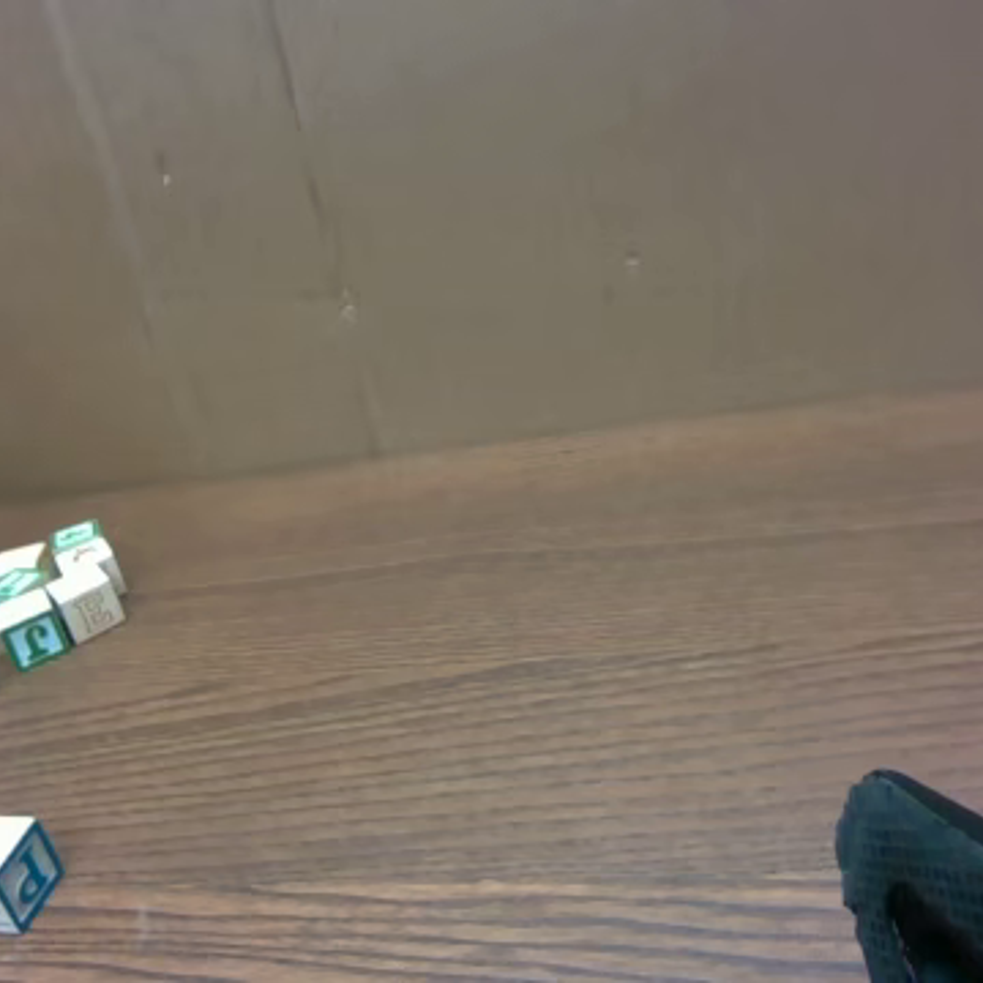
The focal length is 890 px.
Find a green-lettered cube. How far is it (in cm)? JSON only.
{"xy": [28, 618], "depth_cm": 48.0}
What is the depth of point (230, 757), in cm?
38.8
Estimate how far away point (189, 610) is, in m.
0.511
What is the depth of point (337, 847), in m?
0.331
